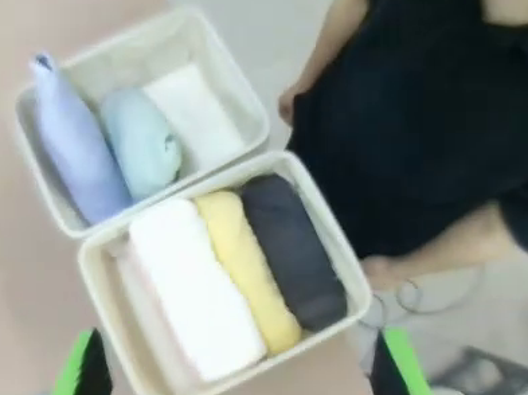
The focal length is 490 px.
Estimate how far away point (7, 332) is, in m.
0.645
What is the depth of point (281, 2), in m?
1.761
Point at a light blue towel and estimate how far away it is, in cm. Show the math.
Pixel: (70, 130)
Endpoints: (46, 149), (99, 124)
Size in pixels = sqrt((99 - 46)^2 + (149 - 124)^2) = 59 px
True size: about 7.6 cm
Depth = focal length * true size / size in pixels = 490 * 7.6 / 59 = 63.1 cm
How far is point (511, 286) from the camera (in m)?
1.575
